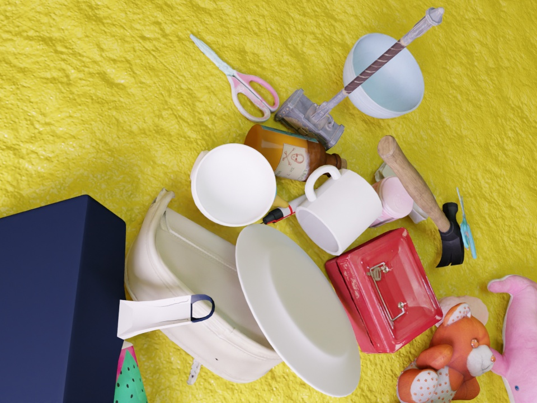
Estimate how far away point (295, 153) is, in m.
0.733
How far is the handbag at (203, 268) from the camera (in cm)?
64.5
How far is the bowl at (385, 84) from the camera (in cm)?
88.4
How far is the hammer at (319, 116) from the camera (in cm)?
69.1
